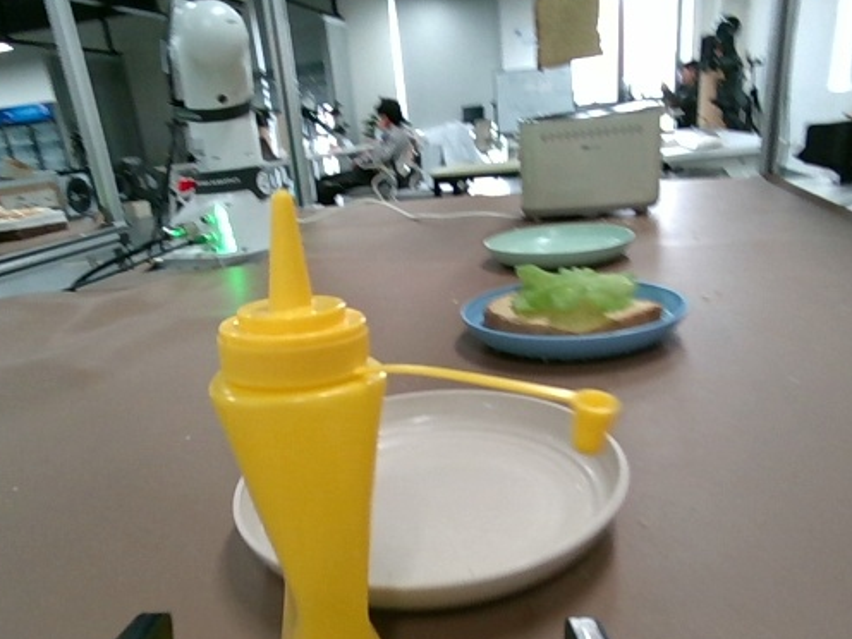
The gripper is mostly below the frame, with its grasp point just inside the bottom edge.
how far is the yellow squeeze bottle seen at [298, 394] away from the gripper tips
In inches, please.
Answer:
2.5
